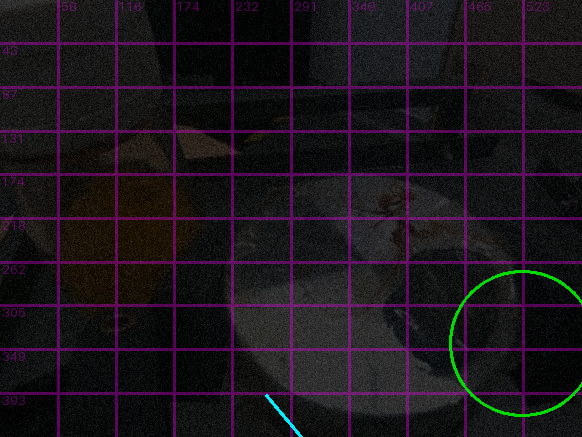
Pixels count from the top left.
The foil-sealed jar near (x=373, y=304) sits 2.9 in from the camera.
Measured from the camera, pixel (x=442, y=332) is 2.7 in away.
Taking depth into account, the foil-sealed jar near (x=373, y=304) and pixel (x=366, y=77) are 72.4 in apart.
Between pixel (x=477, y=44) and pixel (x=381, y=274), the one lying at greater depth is pixel (x=477, y=44).
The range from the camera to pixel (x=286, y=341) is 2.8 in.
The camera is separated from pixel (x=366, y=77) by 69.3 in.
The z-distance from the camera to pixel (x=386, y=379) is 2.5 in.
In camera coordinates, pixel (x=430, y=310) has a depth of 2.8 in.
